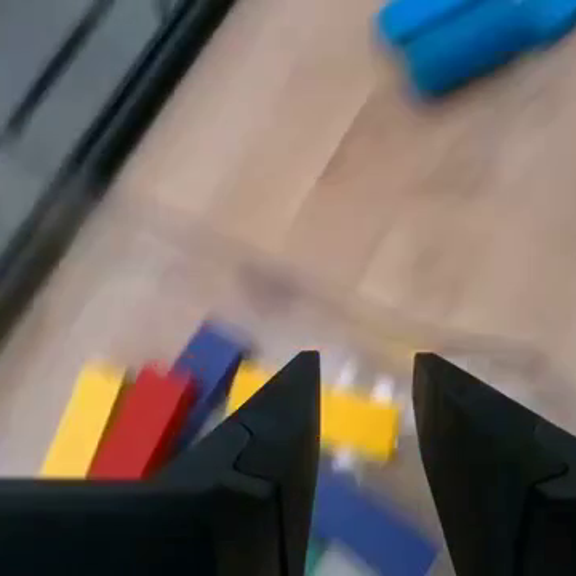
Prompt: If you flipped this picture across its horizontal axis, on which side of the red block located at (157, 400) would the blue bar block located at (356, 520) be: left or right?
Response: right

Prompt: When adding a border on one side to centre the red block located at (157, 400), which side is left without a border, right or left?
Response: right

